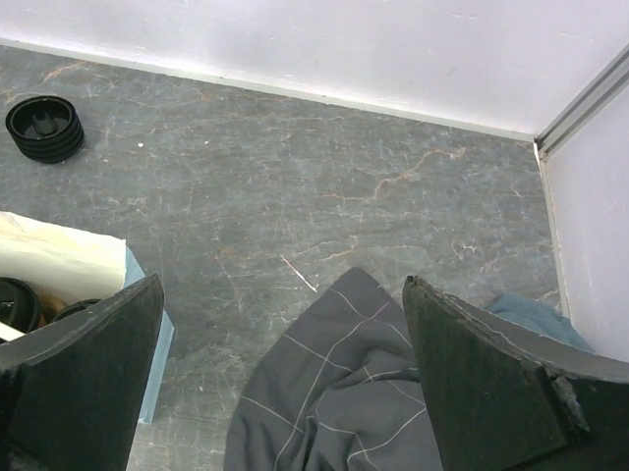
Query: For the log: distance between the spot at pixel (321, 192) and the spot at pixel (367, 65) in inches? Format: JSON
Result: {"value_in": 8.8}
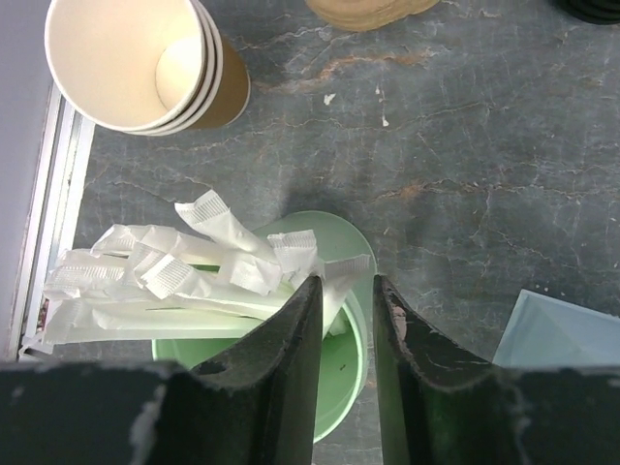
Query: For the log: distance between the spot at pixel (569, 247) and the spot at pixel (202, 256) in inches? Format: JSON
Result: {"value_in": 11.4}
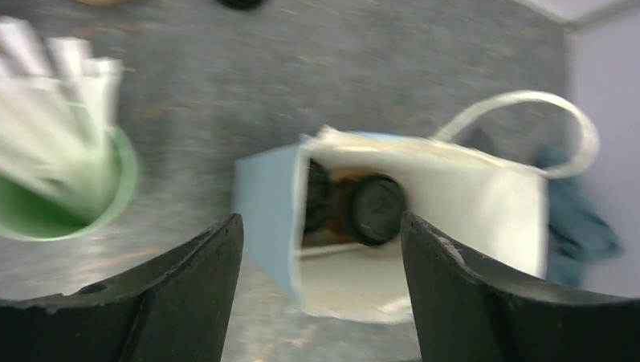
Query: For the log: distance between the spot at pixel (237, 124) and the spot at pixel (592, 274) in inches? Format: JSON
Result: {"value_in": 31.3}
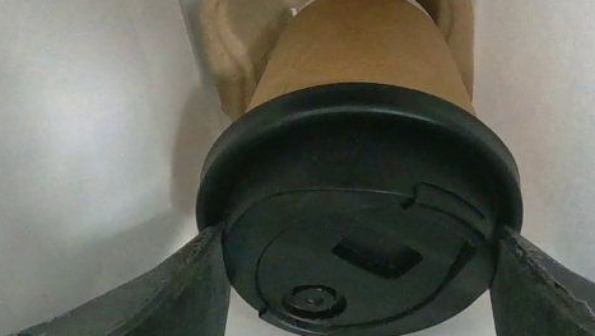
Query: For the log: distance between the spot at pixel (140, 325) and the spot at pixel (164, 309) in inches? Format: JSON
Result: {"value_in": 0.4}
